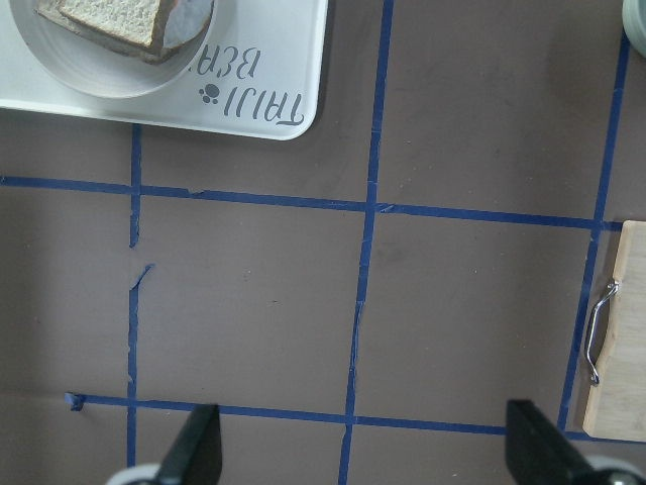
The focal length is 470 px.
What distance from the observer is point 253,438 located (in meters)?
0.53

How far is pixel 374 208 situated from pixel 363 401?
0.703ft

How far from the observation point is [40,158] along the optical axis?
0.48 metres

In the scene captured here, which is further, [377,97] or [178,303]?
[178,303]

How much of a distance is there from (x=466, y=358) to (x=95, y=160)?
1.457 ft

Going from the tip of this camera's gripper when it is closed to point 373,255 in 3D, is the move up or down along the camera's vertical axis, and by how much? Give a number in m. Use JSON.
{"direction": "up", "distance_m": 0.044}

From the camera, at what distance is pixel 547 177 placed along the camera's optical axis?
1.571 ft

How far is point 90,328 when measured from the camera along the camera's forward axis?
50.7cm

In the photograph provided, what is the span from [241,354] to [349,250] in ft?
0.54

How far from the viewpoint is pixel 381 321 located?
0.51m

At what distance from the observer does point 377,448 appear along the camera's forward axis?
20.85 inches

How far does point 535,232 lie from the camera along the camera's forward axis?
0.49 m

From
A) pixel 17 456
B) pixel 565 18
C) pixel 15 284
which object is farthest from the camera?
pixel 17 456

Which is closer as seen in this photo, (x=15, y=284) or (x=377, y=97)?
(x=377, y=97)

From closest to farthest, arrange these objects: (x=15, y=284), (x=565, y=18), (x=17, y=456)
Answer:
(x=565, y=18), (x=15, y=284), (x=17, y=456)

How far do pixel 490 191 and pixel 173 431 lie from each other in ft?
1.42

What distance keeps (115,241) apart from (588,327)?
511 mm

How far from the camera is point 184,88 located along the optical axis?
1.542ft

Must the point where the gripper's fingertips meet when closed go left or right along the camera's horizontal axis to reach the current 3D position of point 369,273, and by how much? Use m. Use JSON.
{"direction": "right", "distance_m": 0.036}

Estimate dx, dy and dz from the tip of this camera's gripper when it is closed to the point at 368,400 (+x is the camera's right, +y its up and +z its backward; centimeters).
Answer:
(3.7, -11.7, -36.0)

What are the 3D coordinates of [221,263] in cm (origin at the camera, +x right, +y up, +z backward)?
(-10.9, -2.2, -49.5)

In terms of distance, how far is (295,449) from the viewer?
0.53 m

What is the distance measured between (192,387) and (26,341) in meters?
0.19

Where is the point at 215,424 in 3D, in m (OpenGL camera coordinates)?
(-0.033, -0.054, -0.140)

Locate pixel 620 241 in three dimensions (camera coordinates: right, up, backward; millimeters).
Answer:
(305, 1, -484)

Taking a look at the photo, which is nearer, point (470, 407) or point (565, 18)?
point (565, 18)

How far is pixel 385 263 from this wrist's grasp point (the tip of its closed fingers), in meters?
0.34
